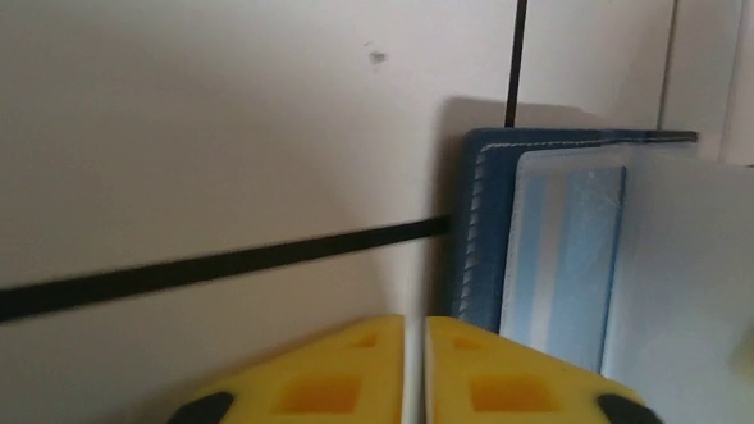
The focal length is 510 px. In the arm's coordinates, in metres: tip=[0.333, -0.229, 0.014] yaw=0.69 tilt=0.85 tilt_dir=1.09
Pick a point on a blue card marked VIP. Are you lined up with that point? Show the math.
Blue card marked VIP: pixel (567, 194)
Where the gripper would land if it went straight down: (392, 328)
Offset right in the picture ≈ 0.048 m
Offset up in the picture ≈ 0.021 m
Picture right, in the arm's axes = (cos(yaw), sin(yaw)) = (cos(0.69), sin(0.69)) = (0.771, 0.637)
Picture up, in the arm's axes = (-sin(yaw), cos(yaw)) = (-0.637, 0.771)
Move = offset right × picture right + offset up × picture up = 0.048 × (0.771, 0.637) + 0.021 × (-0.637, 0.771) = (0.024, 0.047) m
New position = tip + move = (0.333, -0.229) + (0.024, 0.047) = (0.357, -0.182) m
Distance to move = √(0.024² + 0.047²) = 0.053 m
Lined up (within 0.02 m)? 0.053 ≥ 0.02, so no
